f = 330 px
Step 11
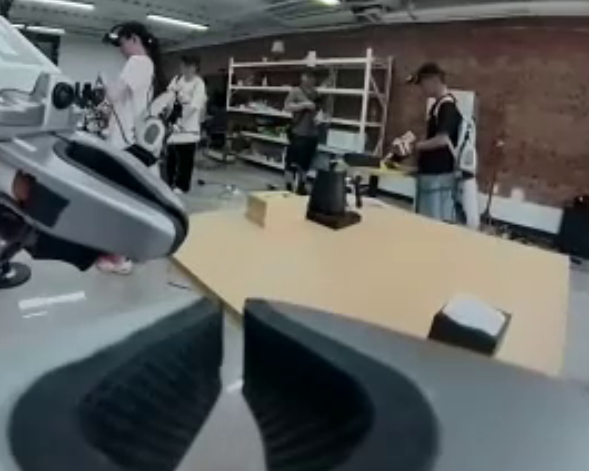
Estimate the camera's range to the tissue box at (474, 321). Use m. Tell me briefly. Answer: Roughly 0.558 meters.
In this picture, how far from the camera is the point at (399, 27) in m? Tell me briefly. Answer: Somewhere near 4.127 meters.
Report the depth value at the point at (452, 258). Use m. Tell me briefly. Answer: Roughly 1.025 meters from the viewpoint.
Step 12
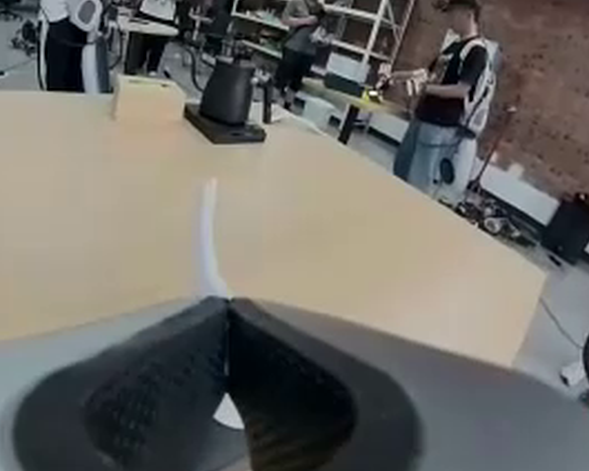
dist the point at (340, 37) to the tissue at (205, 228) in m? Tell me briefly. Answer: About 4.692 meters apart.
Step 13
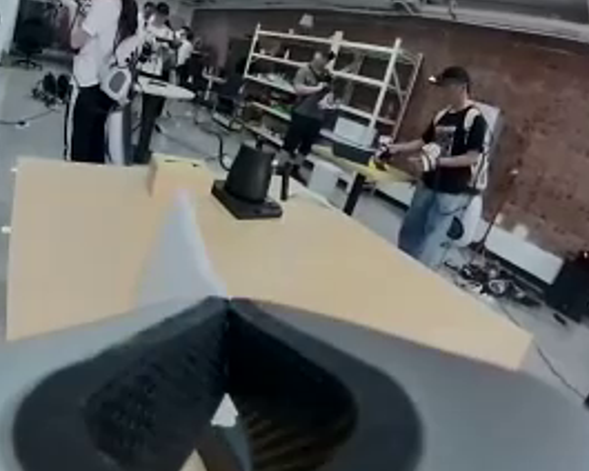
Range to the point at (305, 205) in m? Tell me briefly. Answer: Its depth is about 1.179 meters.
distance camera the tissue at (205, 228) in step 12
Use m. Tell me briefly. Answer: Its depth is about 0.486 meters.
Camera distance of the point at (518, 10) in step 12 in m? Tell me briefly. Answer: 2.765 meters or so.
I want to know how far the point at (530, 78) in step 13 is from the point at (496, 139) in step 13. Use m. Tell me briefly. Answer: It's about 0.765 meters.
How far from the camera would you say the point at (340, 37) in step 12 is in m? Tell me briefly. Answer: Somewhere near 4.188 meters.
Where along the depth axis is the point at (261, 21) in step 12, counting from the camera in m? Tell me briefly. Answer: I'd say 4.396 meters.
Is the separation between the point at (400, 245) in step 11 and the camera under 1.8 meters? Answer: Yes
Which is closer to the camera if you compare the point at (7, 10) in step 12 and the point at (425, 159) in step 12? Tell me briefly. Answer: Pretty sure it's the point at (425, 159) in step 12.
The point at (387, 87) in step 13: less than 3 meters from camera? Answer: No
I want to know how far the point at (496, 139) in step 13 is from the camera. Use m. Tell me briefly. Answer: Its depth is about 3.434 meters.
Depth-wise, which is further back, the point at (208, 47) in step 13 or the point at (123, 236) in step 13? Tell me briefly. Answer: The point at (208, 47) in step 13 is further away.
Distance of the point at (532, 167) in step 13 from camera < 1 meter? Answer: No
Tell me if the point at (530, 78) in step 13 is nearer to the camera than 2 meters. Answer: No
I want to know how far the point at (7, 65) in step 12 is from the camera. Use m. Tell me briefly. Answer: Somewhere near 2.382 meters.
